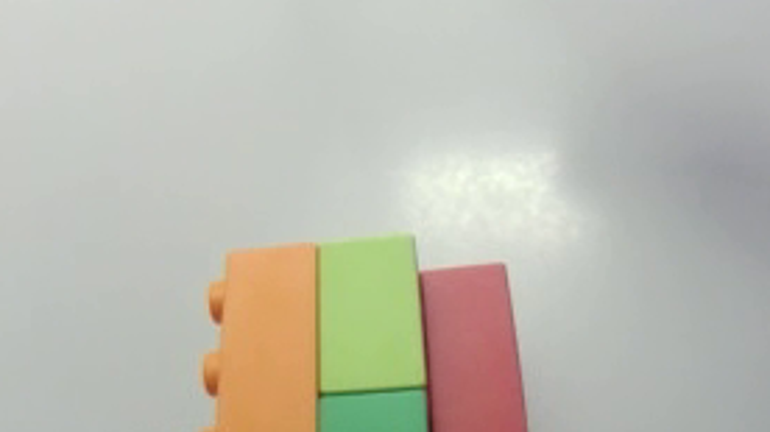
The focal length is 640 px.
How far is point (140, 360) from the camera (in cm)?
20.2
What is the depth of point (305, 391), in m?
0.106
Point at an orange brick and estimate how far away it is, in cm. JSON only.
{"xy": [266, 299], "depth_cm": 11.4}
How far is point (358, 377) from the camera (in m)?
0.106
